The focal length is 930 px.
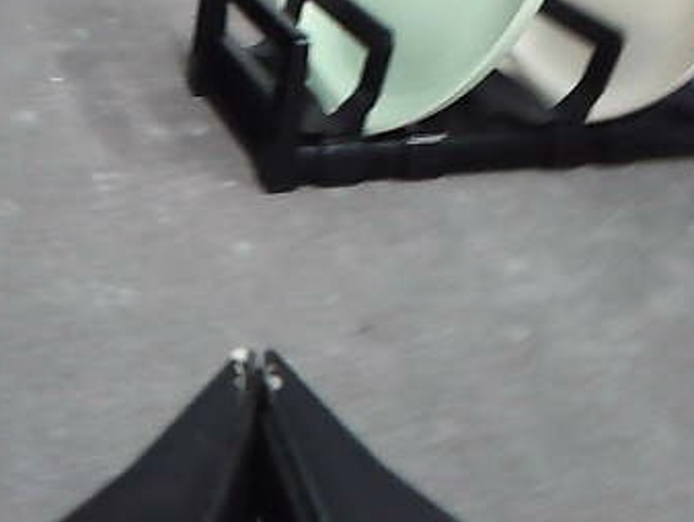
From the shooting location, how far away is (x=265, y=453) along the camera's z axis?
10.8cm

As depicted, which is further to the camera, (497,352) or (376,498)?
(497,352)

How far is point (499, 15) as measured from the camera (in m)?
0.430

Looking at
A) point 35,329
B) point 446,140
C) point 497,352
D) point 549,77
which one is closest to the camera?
point 35,329

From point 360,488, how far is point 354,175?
38.2 centimetres

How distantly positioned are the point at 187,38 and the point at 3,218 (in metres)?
0.246

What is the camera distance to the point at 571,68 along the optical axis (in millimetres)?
545

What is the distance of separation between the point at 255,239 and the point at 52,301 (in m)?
0.100

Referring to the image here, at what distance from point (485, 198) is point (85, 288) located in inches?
8.82

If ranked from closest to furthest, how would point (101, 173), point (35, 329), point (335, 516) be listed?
point (335, 516)
point (35, 329)
point (101, 173)

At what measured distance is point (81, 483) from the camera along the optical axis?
0.279 m

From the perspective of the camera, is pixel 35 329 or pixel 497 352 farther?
pixel 497 352

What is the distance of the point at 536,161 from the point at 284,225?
173 millimetres

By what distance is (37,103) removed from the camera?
0.467m

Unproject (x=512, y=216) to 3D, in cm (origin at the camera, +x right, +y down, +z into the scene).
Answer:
(8.2, -2.3, 47.8)

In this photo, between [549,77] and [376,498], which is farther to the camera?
[549,77]

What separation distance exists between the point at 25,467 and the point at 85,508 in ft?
0.681

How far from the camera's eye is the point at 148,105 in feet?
1.617

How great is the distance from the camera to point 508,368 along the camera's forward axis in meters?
0.375

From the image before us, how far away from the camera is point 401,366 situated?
359mm

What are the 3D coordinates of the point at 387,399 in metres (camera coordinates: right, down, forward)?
(0.014, 0.050, 0.343)

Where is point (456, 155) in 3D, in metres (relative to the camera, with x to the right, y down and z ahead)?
(0.058, -0.056, 0.498)

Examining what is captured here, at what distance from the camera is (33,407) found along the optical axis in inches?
11.70
